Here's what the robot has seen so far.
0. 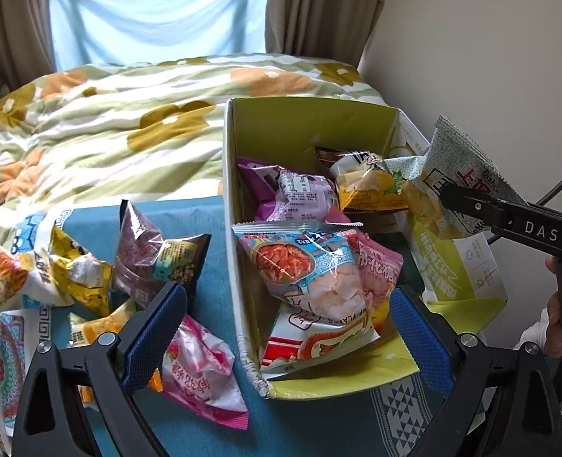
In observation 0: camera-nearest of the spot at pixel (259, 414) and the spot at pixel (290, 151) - The spot at pixel (259, 414)
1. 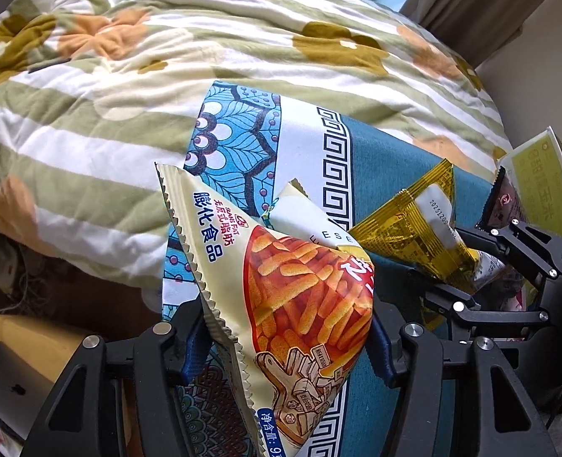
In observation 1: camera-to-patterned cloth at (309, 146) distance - 202 mm
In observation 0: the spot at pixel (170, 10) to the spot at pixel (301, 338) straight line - 1511 mm
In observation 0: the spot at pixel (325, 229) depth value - 202 mm
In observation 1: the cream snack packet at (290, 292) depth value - 81 mm
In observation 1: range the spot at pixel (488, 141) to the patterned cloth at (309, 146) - 868 mm
